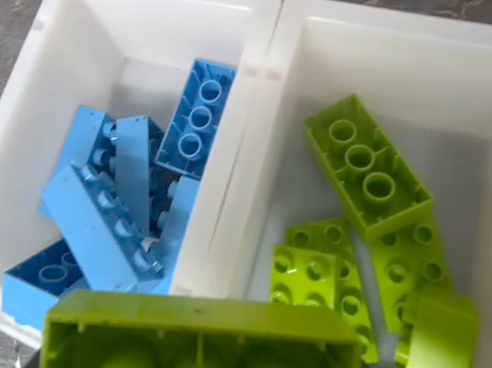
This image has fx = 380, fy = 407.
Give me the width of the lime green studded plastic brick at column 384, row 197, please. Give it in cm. 3.3 cm
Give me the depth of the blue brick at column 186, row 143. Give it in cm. 21.5 cm
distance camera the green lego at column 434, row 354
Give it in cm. 15.5 cm
